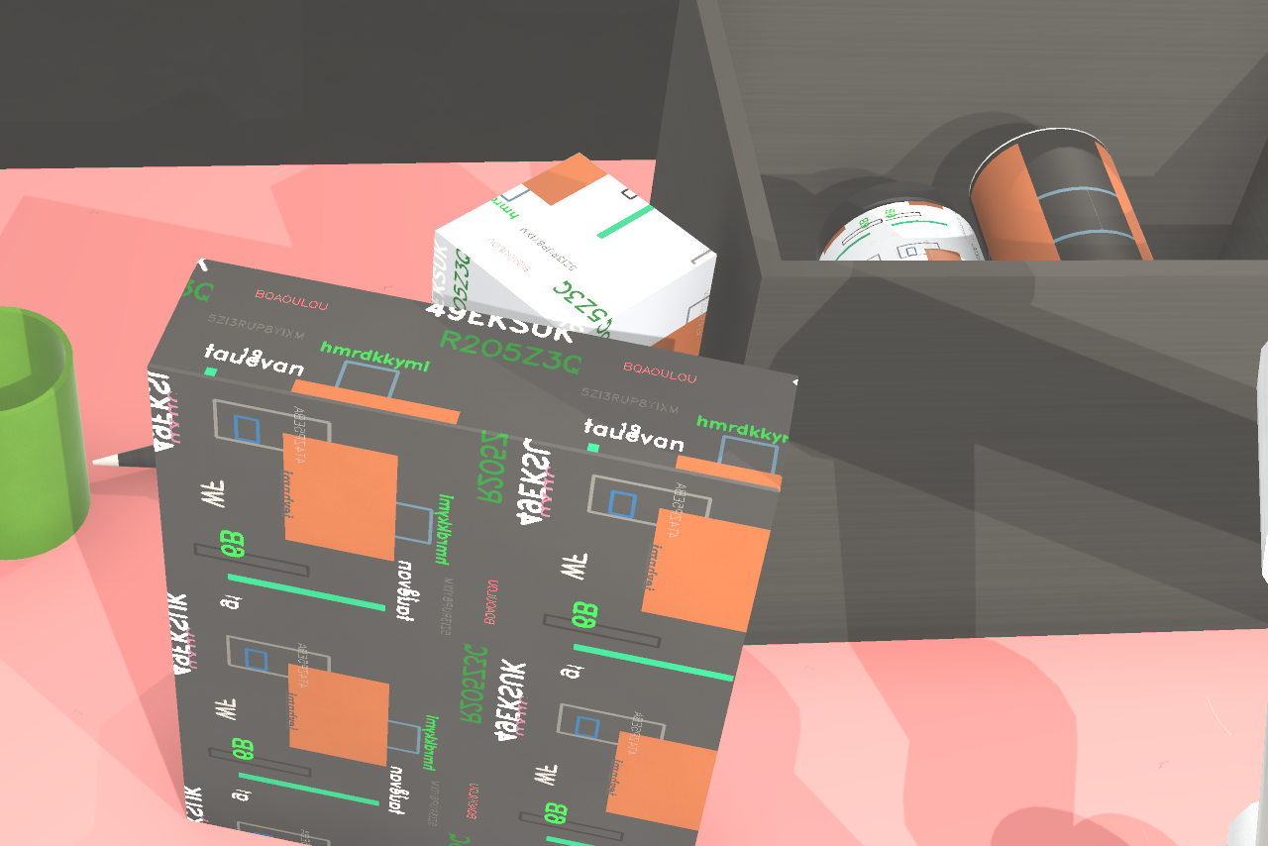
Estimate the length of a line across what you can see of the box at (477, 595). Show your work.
True size ≈ 19.7 cm
Edges: (161, 533), (742, 647)
Apparent size = √((742 − 161)² + (647 − 533)²) = 592 px
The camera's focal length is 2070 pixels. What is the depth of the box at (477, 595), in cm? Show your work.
Depth = focal length × true size / apparent size = 2070 × 19.7 / 592 = 68.9 cm
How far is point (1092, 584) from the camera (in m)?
0.907
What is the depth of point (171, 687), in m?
0.862
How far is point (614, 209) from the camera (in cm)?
78.0
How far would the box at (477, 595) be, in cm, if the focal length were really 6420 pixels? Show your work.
Depth = focal length × true size / apparent size = 6420 × 19.7 / 592 = 213.6 cm
